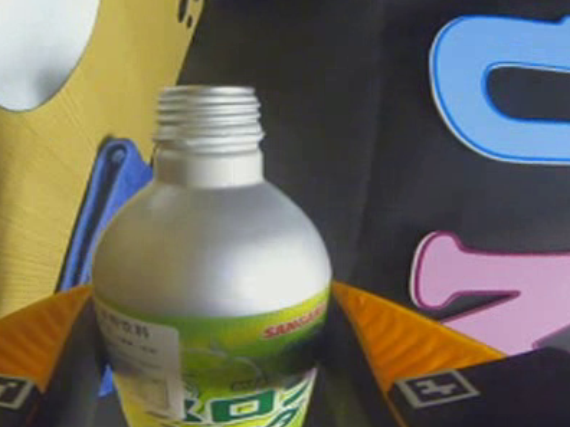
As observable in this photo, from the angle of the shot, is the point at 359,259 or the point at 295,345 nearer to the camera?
the point at 295,345

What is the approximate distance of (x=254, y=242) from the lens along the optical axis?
0.11m

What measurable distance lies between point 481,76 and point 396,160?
178 millimetres

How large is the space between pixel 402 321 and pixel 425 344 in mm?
13

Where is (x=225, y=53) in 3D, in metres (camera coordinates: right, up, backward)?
(-0.081, 0.253, -0.601)

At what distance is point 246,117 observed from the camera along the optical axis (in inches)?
4.33

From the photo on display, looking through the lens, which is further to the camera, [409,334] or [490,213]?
[490,213]

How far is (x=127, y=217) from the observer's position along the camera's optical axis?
11.0 cm

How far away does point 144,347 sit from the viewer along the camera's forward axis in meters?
0.11

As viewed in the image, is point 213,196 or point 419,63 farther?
point 419,63

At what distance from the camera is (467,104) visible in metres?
0.56

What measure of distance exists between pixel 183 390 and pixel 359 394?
1.81 inches

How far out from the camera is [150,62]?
1.325 ft

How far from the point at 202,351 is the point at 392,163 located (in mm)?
500

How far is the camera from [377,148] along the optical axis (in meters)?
0.58

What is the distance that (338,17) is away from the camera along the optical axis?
1.856ft

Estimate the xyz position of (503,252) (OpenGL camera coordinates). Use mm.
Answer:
(271, -67, -527)

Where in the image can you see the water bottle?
(212, 275)
